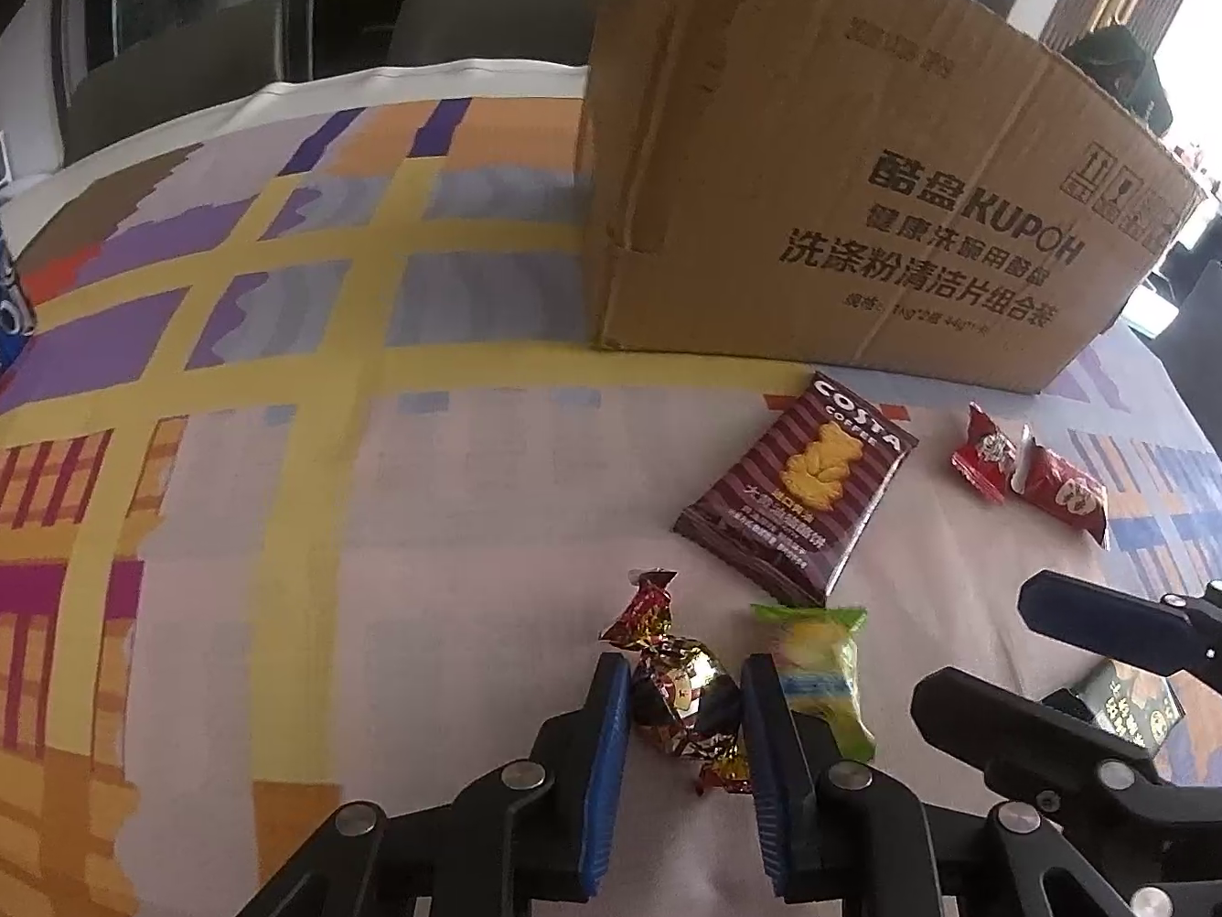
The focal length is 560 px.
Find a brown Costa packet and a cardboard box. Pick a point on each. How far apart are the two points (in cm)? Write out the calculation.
Brown Costa packet: pixel (785, 514), depth ≈ 15.4 cm
Cardboard box: pixel (830, 159), depth ≈ 12.6 cm
Offset in the image plane ≈ 9.7 cm
Depth offset = 15.4 − 12.6 = 2.8 cm
Straight-line distance = √(offset in the image plane² + depth offset²) = √(9.7² + 2.8²) = 10.1 cm
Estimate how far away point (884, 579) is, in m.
0.16
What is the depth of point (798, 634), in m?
0.13
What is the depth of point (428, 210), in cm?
21.3
